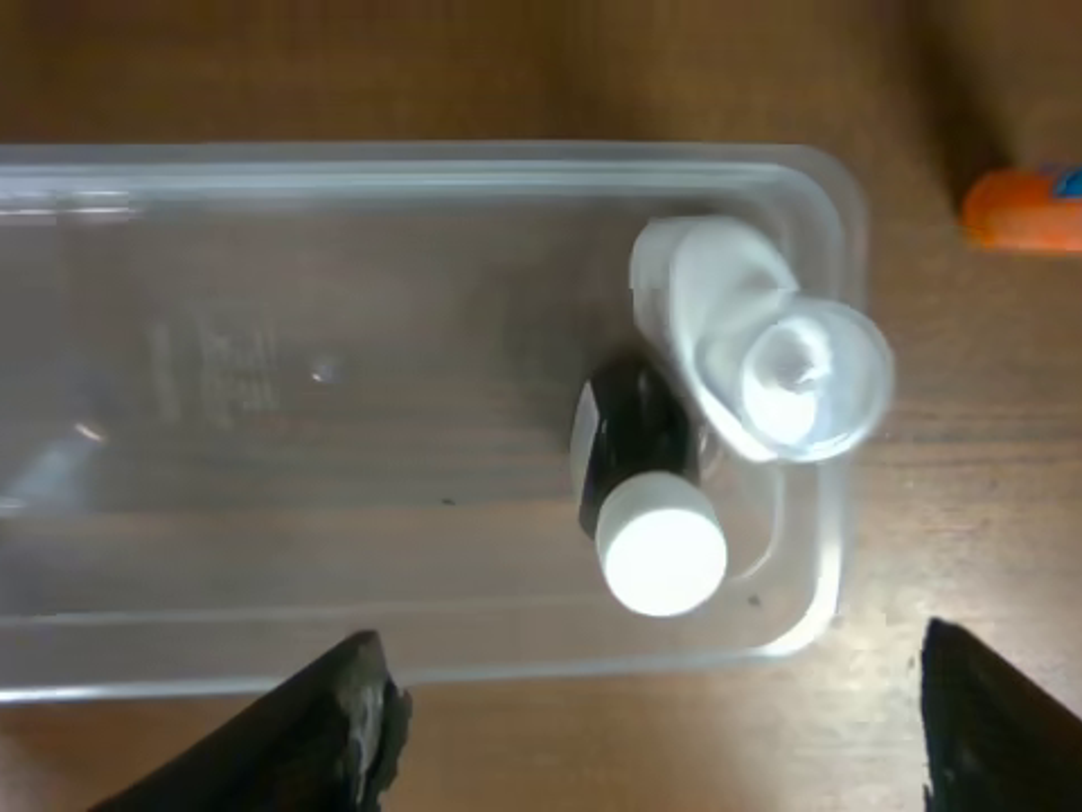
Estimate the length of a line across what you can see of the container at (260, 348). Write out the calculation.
Physical size ≈ 20.2 cm
Edge pixels: (385, 146), (390, 662)
Size in the image = √((390 - 385)² + (662 - 146)²) = 516 px
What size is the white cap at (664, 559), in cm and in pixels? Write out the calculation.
Physical size ≈ 3.7 cm
Edge pixels: (637, 476), (682, 613)
Size in the image = √((682 - 637)² + (613 - 476)²) = 144 px
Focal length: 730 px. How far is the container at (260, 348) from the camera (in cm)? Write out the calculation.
Depth = focal length × physical size / size in the image = 730 × 20.2 / 516 = 28.6 cm
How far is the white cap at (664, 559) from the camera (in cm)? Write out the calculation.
Depth = focal length × physical size / size in the image = 730 × 3.7 / 144 = 18.8 cm
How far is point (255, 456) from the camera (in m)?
0.28
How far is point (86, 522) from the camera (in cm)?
27.6
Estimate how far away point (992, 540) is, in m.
0.31
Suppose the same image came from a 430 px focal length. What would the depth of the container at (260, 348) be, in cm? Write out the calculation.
Depth = focal length × physical size / size in the image = 430 × 20.2 / 516 = 16.8 cm
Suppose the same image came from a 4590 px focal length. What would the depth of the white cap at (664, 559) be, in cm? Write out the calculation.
Depth = focal length × physical size / size in the image = 4590 × 3.7 / 144 = 117.9 cm
